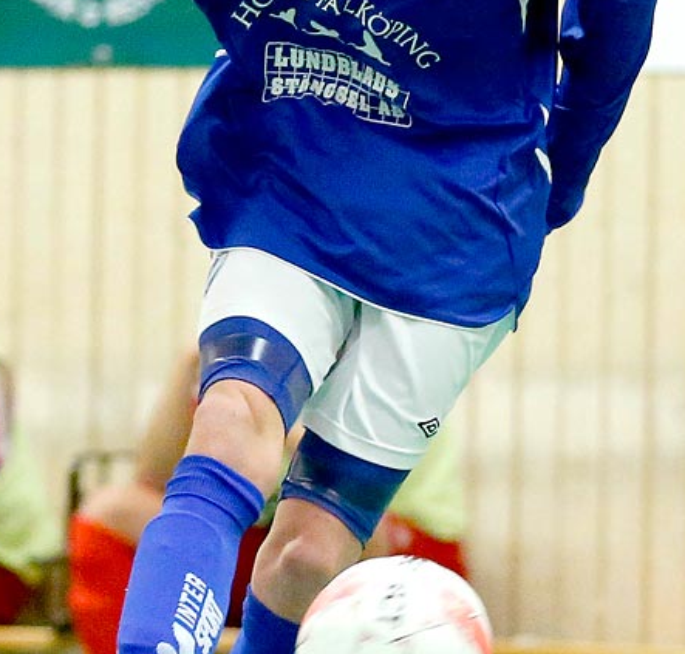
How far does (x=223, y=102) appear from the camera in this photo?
734 cm

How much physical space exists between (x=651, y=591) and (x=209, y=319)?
7.85 metres

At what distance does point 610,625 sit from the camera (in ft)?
48.5

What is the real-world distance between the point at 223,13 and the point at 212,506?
0.99m

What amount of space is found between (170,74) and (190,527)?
29.3 feet

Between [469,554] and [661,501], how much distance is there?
0.56m

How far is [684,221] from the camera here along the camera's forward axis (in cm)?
1475

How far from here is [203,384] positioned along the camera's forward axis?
6.81 m

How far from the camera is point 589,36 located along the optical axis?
7.58 meters

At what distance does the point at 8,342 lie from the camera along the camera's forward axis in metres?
15.7

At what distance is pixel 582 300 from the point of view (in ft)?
48.8

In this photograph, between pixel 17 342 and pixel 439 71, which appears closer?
pixel 439 71

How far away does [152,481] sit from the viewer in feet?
44.4

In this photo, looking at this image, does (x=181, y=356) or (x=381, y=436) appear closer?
(x=381, y=436)

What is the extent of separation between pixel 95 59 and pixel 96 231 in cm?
49

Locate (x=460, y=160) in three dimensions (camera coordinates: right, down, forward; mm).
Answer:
(155, -220, 7258)

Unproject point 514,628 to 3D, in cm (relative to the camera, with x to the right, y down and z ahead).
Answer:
(46, 82, 1490)

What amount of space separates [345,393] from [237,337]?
346mm

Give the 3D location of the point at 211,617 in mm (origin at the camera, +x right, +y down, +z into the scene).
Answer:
(-157, 347, 6572)

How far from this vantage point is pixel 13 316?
619 inches

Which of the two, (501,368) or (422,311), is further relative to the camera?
(501,368)
